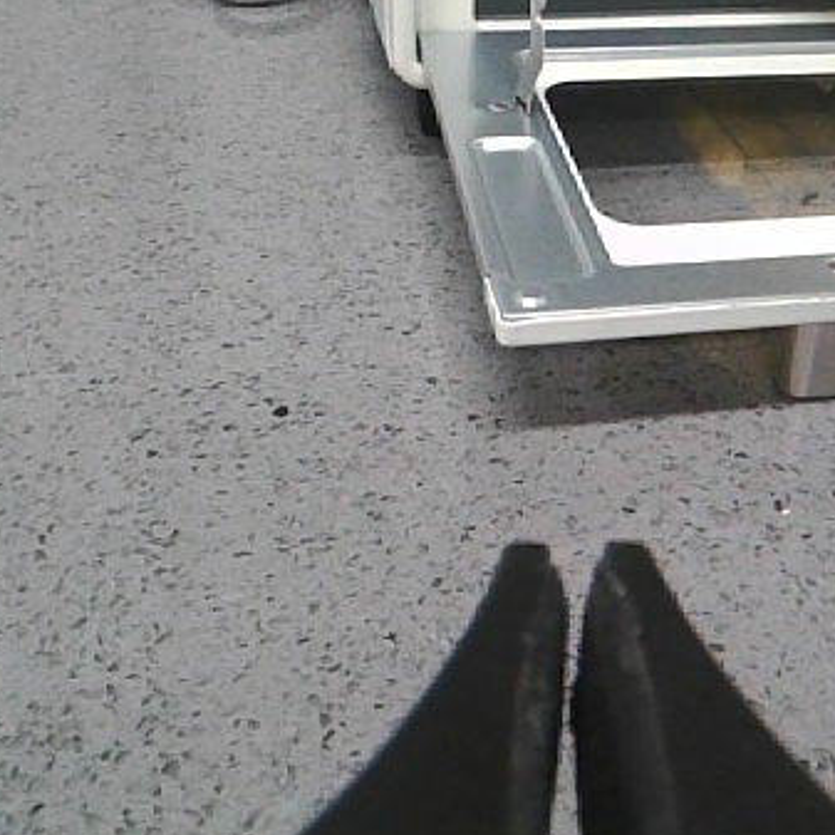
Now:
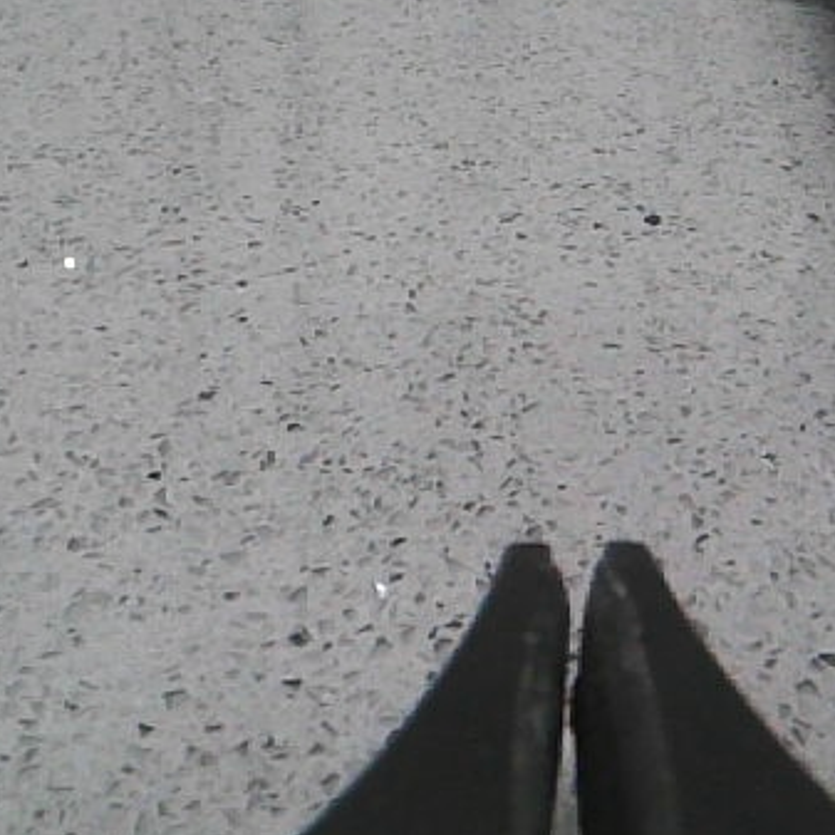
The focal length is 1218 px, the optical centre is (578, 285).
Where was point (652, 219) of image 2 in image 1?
[281, 410]
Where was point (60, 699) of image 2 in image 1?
out of view
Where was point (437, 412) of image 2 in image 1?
[71, 662]
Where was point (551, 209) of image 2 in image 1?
[181, 418]
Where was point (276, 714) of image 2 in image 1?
out of view
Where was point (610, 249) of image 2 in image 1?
[241, 450]
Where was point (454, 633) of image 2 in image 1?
out of view
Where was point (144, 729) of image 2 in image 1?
out of view
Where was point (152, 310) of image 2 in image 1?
out of view
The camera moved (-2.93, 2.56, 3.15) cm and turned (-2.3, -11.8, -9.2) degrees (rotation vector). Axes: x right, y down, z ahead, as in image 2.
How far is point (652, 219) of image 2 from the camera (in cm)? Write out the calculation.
Match in image 1: (281, 410)
Lens distortion: small
With the camera's turn undone = (281, 410) rotated by (2.3, 11.8, 9.2) degrees = (525, 330)
Disparity in x = 525 − 652 = -127 px
Pixels from centre = 525 − 578 = -53 px
Depth = (focal length × move right − pixels from centre × move ahead) / disparity = (1218 × (-2.93) − (-53) × 3.15) / (-127) = (-3568.74 − (-166.95)) / (-127) = -3401.79 / (-127) = 26.8 cm
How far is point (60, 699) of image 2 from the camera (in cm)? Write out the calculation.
Match in image 1: out of view, so can't triangulate
Depth ≈ 16.0 cm
